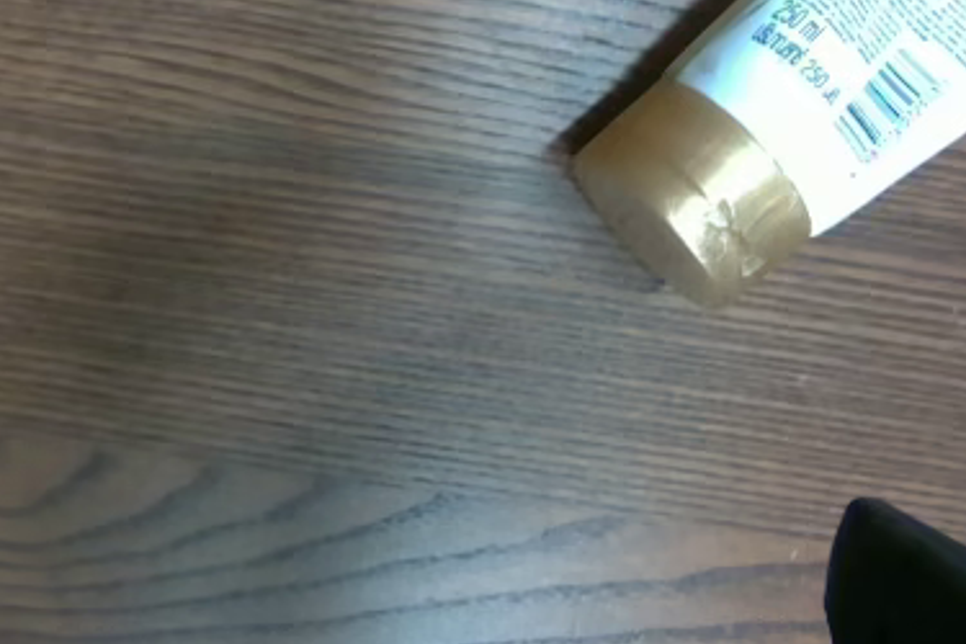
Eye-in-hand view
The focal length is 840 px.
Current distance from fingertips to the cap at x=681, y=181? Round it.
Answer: roughly 0.11 metres
